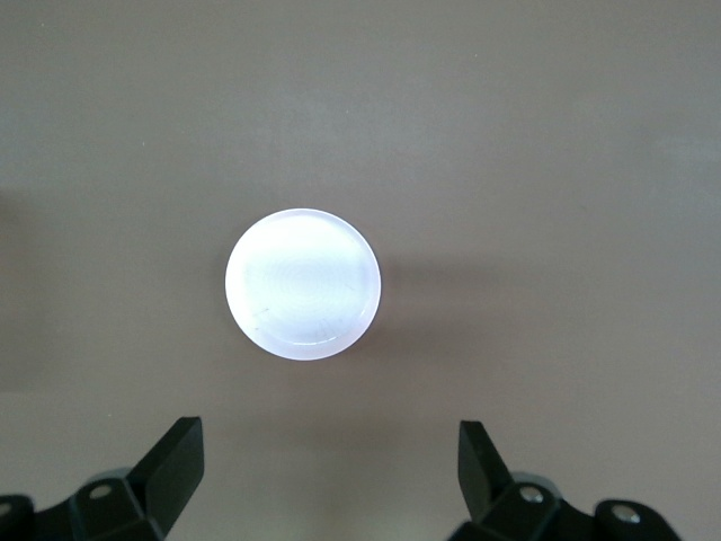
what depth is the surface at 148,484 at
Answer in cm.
~11.2 cm
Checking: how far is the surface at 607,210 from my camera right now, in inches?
~20.6 in
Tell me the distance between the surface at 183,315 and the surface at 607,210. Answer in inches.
~21.1 in
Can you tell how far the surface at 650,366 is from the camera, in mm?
~557 mm
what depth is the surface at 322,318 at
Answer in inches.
~21.3 in
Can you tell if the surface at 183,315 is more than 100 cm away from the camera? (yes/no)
no
